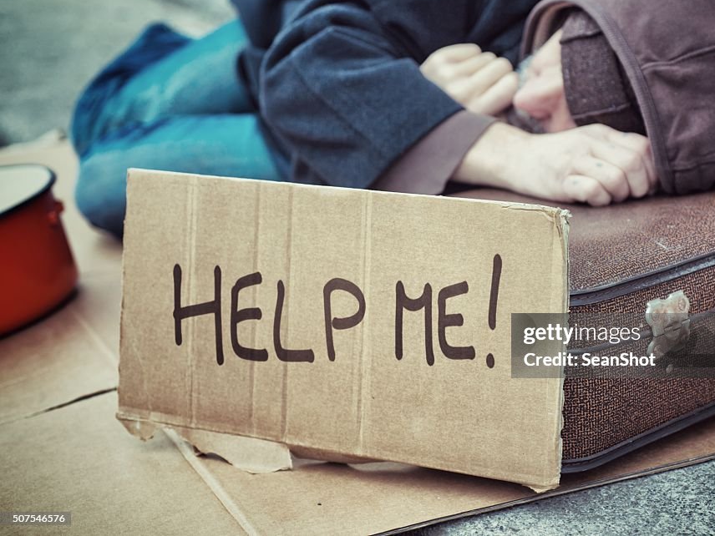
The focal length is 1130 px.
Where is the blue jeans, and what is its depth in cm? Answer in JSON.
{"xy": [167, 118], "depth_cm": 148.5}
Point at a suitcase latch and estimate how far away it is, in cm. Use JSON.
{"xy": [668, 323], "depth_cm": 91.3}
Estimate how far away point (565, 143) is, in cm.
105.1
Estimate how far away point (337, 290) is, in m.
0.903
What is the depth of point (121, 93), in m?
1.589
